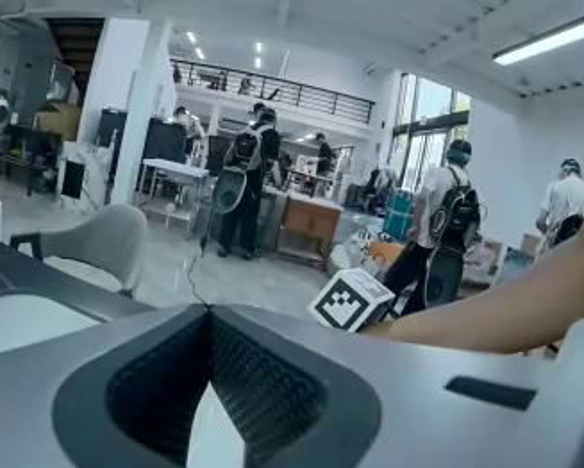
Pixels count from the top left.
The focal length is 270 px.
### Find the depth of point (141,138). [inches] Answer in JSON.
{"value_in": 116.2}

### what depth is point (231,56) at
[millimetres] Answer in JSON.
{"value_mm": 4236}

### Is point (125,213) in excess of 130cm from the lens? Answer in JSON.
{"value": false}

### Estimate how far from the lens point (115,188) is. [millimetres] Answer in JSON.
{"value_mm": 2970}

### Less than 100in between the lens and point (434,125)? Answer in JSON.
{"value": false}

